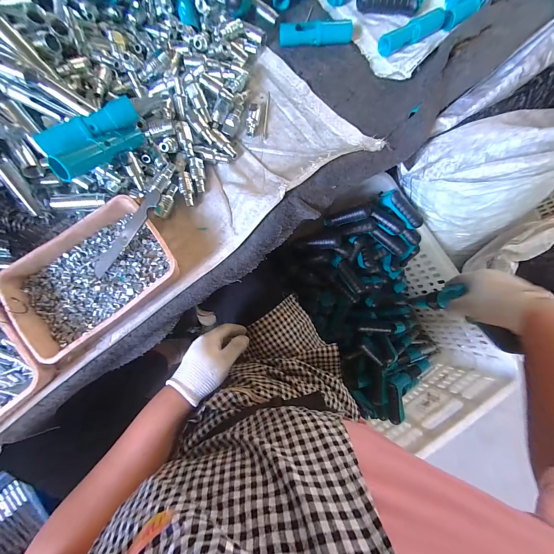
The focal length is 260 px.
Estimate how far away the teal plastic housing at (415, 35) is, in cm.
44.4
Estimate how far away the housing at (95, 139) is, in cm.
32.4
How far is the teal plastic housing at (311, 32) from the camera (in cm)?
43.6
